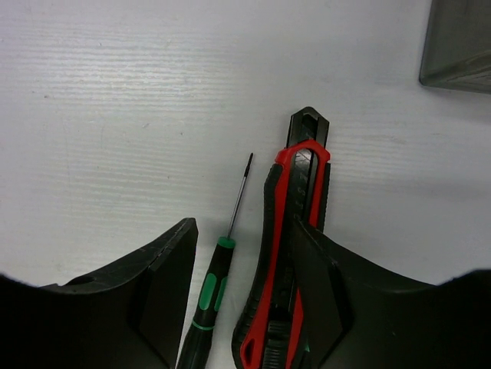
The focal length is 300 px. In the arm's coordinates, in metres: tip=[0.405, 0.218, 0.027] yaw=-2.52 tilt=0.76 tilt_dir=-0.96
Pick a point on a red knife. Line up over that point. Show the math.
Red knife: at (285, 231)
Going straight down, the gripper lands at: (243, 216)
Gap right in the picture ≈ 0.022 m
Gap up in the picture ≈ -0.005 m
Picture right, in the arm's axes = (cos(yaw), sin(yaw)) = (cos(-2.52), sin(-2.52)) = (-0.813, -0.582)
Picture up, in the arm's axes = (-sin(yaw), cos(yaw)) = (0.582, -0.813)
Move = gap right × picture right + gap up × picture up = 0.022 × (-0.813, -0.582) + (-0.005) × (0.582, -0.813) = (-0.021, -0.009) m
New position = tip + move = (0.405, 0.218) + (-0.021, -0.009) = (0.384, 0.209) m
Length of the move = √((-0.021)² + (-0.009)²) = 0.023 m
Lined up already (within 0.02 m)? 0.023 ≥ 0.02, so no
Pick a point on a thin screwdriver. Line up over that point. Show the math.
Thin screwdriver: at (209, 295)
Going straight down, the gripper lands at: (243, 216)
Gap right in the picture ≈ -0.019 m
Gap up in the picture ≈ -0.042 m
Picture right, in the arm's axes = (cos(yaw), sin(yaw)) = (cos(-2.52), sin(-2.52)) = (-0.813, -0.582)
Picture up, in the arm's axes = (-sin(yaw), cos(yaw)) = (0.582, -0.813)
Move = gap right × picture right + gap up × picture up = -0.019 × (-0.813, -0.582) + (-0.042) × (0.582, -0.813) = (-0.009, 0.045) m
New position = tip + move = (0.405, 0.218) + (-0.009, 0.045) = (0.396, 0.263) m
Length of the move = √((-0.009)² + 0.045²) = 0.046 m
Lined up already (within 0.02 m)? 0.046 ≥ 0.02, so no
